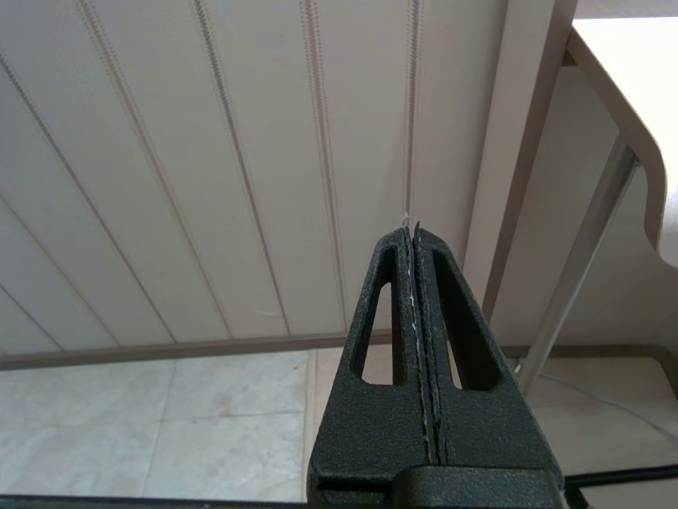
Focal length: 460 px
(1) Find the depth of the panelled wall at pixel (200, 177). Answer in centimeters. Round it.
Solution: 73 cm
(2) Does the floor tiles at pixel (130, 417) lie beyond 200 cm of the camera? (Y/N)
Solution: N
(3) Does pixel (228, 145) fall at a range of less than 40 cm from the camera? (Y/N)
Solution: N
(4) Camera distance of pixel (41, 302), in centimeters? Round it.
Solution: 98 cm
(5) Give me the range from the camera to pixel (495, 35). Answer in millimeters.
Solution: 546 mm
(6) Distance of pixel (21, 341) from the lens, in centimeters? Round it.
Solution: 109 cm
